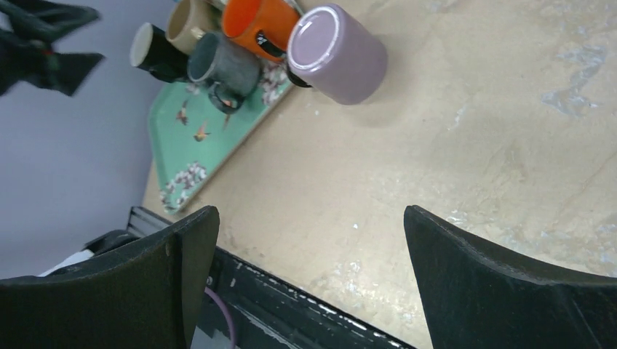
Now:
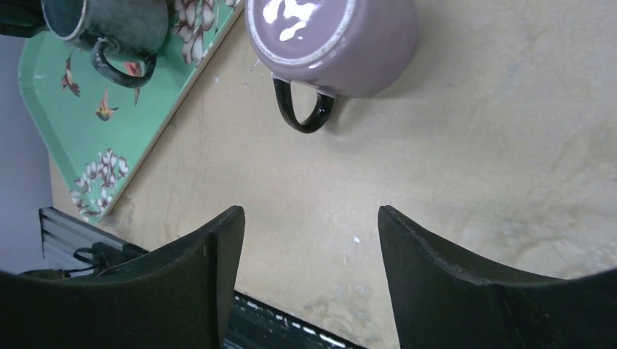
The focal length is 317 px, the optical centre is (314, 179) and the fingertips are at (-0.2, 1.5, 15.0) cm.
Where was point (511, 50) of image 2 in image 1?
[460, 99]
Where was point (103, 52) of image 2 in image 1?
[216, 90]
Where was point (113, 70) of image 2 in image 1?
[219, 101]
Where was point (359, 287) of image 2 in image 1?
[352, 264]
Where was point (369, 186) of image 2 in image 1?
[369, 186]
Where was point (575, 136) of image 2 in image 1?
[496, 153]
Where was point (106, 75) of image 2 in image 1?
[214, 103]
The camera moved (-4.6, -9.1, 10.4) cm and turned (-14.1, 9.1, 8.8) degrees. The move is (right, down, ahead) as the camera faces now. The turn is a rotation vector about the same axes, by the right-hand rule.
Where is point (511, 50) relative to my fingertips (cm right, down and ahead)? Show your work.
In image 1: (460, 99)
Lens distortion: small
Without the rotation = (460, 99) rotated by (14.1, -9.1, -8.8) degrees = (394, -3)
Disparity in x = 394 - 511 = -117 px
Pixels from centre = 394 - 314 = 80 px
Depth = (focal length * move right - pixels from centre * move ahead) / disparity = (317 * (-4.6) - 80 * 10.4) / (-117) = (-1458.2 - 832) / (-117) = -2290.2 / (-117) = 19.6 cm
Right of the camera: about 12.4 cm
Down from the camera: about -8.1 cm
From the fingertips = (right, down, depth) - fingertips = (12.4, -8.1, 19.6) - (-0.2, 1.5, 15.0) = (12.6, -9.6, 4.6) cm
Is that point where the fingertips would close? no
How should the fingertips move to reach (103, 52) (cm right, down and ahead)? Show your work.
In image 1: (216, 90)
Lens distortion: small
Without the rotation = (216, 90) rotated by (14.1, -9.1, -8.8) degrees = (121, 11)
Disparity in y = 11 - 52 = -41 px
Pixels from centre = 11 - 179 = -168 px
Depth = (focal length * move down - pixels from centre * move ahead) / disparity = (317 * (-9.1) - (-168) * 10.4) / (-41) = (-2884.7 - (-1747.2)) / (-41) = -1137.5 / (-41) = 27.7 cm
Right of the camera: about -18.7 cm
Down from the camera: about -11.2 cm
From the fingertips = (right, down, depth) - fingertips = (-18.7, -11.2, 27.7) - (-0.2, 1.5, 15.0) = (-18.5, -12.7, 12.7) cm
Is that point where the fingertips would close? no
